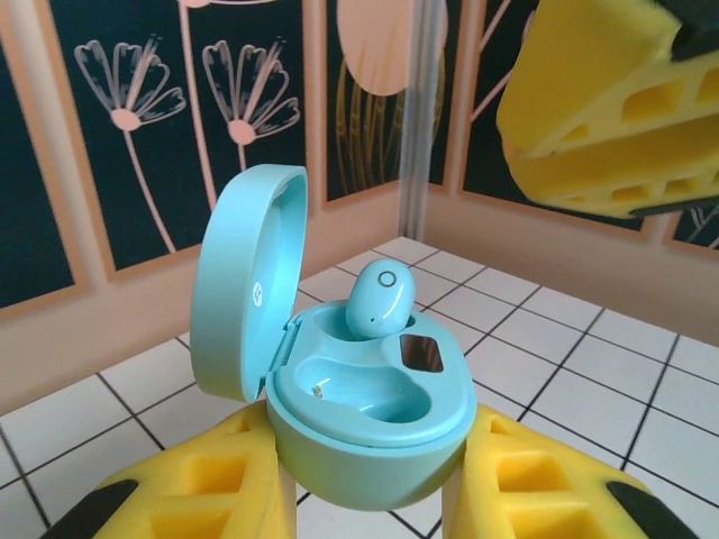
If a function returns true when its first argument is nearer the camera, does `check(the teal earbud at column 380, row 303, the lid)` return true?
Answer: No.
Is it wrong to say the lid isn't to the left of the teal earbud at column 380, row 303?
Answer: Yes.
If a finger tracing straight across the picture must touch the lid before the teal earbud at column 380, row 303, does it start from the left or right?
Answer: Left.
To focus on the lid instead of the teal earbud at column 380, row 303, should a photographer set the lens nearer or farther?
Answer: Nearer.
